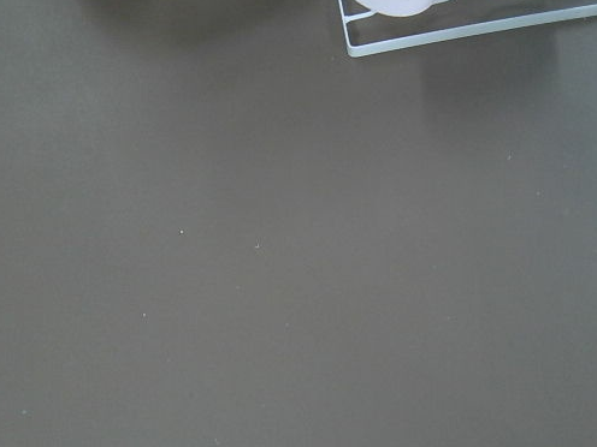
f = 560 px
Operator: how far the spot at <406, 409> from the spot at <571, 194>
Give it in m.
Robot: 0.197 m
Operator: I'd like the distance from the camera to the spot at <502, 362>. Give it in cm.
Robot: 38.3 cm
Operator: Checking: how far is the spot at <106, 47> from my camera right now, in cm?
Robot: 45.8 cm
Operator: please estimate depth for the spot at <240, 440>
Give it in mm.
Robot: 392 mm
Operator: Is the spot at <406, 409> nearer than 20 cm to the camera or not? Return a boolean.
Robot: false
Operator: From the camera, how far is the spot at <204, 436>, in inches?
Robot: 15.6 in
